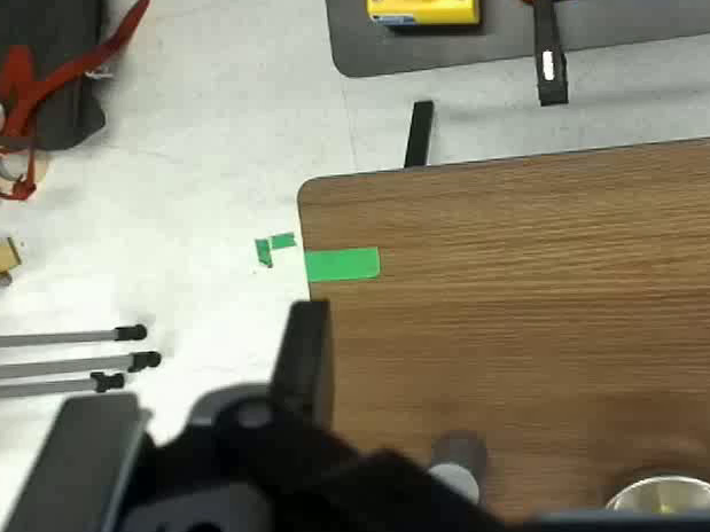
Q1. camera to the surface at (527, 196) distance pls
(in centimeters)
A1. ~62.0 centimeters

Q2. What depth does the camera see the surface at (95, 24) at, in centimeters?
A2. ~138.2 centimeters

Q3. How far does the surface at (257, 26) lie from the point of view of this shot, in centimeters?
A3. ~140.5 centimeters

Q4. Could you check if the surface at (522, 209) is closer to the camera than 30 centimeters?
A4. no

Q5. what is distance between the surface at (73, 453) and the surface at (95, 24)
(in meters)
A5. ~1.394 meters

